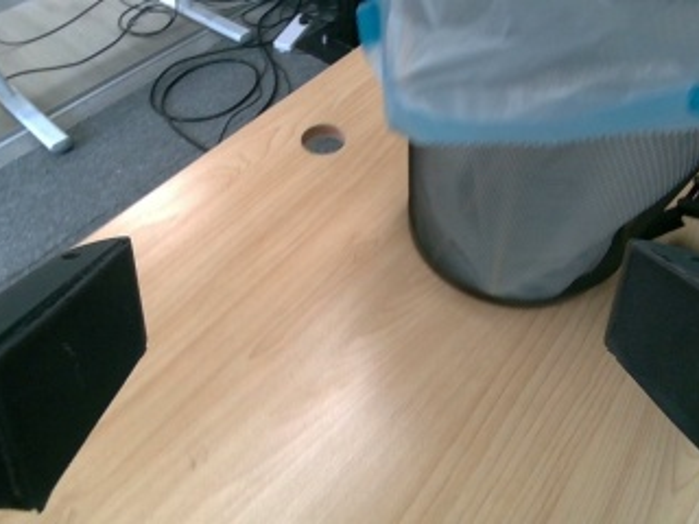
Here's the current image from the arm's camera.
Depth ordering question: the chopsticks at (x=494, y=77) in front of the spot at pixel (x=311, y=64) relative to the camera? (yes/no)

No chopsticks in view, so I can't say.

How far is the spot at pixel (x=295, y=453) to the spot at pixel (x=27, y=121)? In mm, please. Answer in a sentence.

It comes to 1680 millimeters.

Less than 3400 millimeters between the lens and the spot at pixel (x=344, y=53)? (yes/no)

Yes

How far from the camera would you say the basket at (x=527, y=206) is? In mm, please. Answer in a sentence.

That's 311 millimeters.

